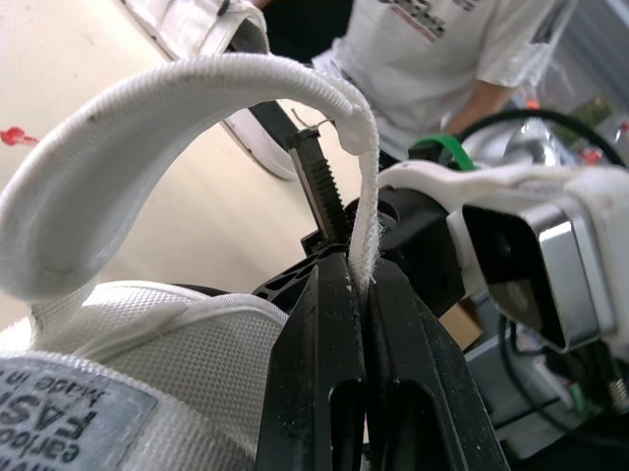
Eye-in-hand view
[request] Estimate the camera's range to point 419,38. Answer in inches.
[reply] Estimated at 32.7 inches.
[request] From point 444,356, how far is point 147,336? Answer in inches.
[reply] My estimate is 2.8 inches.
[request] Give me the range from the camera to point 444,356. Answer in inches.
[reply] Close to 2.5 inches.
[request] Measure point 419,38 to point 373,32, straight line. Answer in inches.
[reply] Looks like 4.0 inches.
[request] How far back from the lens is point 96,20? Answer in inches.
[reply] Estimated at 11.2 inches.
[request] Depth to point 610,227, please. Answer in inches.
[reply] Point 610,227 sits about 3.7 inches away.
